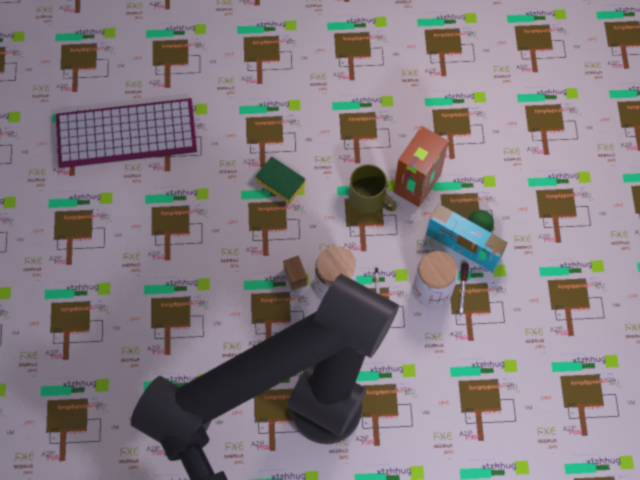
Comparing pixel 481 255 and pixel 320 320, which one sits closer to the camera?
pixel 320 320

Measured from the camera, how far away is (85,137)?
2.546m

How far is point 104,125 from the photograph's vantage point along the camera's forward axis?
2.561m

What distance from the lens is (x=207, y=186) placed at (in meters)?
2.522

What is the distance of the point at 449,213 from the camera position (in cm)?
240.2

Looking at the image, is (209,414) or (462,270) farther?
(462,270)

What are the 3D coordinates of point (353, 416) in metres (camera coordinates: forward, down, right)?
(2.280, 0.345, 0.065)

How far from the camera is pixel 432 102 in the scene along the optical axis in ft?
8.531

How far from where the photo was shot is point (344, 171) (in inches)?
99.84

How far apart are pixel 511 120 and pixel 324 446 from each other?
2.745ft

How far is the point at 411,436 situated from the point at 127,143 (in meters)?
0.878

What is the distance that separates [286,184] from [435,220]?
0.333 meters

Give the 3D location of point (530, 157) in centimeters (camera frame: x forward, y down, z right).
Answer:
(255.0, -18.0, 46.0)

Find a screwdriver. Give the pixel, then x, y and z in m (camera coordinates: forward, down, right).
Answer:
[463,279], at (2.427, 0.082, 0.298)

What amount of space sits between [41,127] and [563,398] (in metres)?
1.261

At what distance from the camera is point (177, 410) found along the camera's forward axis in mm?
2097

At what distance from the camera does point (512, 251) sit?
246.7 cm

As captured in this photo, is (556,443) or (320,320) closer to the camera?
(320,320)
